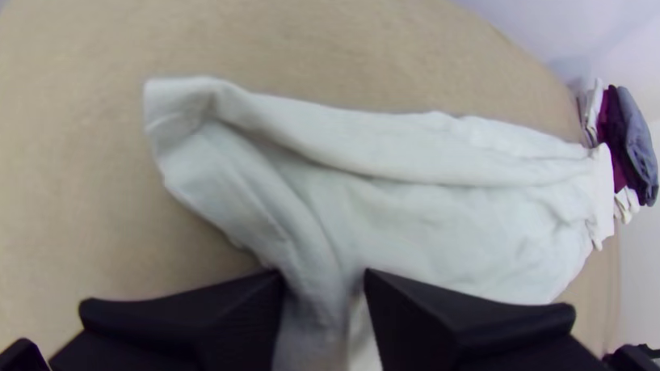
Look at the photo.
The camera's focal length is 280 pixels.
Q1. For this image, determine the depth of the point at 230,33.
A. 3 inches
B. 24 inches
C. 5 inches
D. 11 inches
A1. C

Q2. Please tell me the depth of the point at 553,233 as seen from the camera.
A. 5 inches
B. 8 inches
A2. B

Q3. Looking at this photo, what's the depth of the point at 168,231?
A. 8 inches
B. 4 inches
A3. B

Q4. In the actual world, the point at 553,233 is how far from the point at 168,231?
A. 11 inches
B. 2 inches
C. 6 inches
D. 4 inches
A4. A

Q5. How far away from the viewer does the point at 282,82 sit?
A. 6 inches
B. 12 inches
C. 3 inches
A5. A

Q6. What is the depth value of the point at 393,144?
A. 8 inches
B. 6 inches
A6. B

